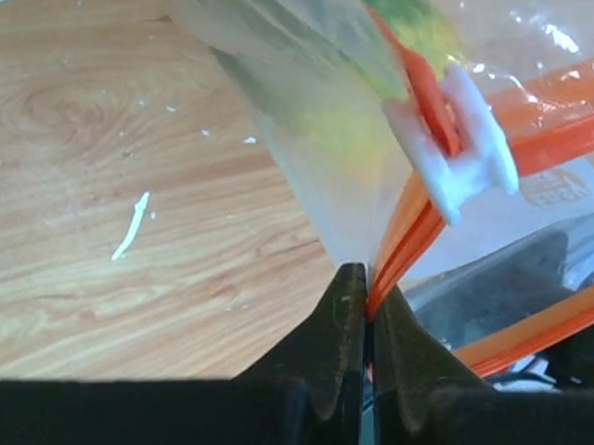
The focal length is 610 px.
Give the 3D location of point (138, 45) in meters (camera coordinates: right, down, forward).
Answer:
(-0.066, -0.075, 0.263)

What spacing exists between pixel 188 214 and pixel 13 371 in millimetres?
100

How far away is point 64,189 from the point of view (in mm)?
264

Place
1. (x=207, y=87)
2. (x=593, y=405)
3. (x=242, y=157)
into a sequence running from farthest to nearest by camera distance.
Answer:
(x=242, y=157) → (x=207, y=87) → (x=593, y=405)

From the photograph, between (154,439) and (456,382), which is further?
(456,382)

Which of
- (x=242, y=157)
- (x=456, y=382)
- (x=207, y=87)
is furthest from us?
(x=242, y=157)

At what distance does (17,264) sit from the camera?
26.2 centimetres

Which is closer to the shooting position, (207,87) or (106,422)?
(106,422)

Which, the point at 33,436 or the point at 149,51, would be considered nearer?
the point at 33,436

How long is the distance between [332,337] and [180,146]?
0.677 feet

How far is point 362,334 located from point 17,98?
0.192m

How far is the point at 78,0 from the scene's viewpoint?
0.799ft

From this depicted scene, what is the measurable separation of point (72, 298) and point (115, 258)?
2.5 centimetres

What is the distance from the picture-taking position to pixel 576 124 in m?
0.105

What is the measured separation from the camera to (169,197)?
29.4cm

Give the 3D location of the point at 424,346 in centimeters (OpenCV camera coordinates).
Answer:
(2.0, 2.0, 9.4)

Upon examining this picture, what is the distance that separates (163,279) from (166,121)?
7.8cm

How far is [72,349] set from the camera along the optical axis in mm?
289

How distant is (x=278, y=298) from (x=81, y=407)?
1.067ft

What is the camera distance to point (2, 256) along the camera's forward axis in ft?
0.845

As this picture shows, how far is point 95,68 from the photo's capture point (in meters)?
0.256

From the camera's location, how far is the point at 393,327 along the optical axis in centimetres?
10.3

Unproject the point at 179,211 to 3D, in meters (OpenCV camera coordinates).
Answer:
(-0.056, -0.005, 0.300)
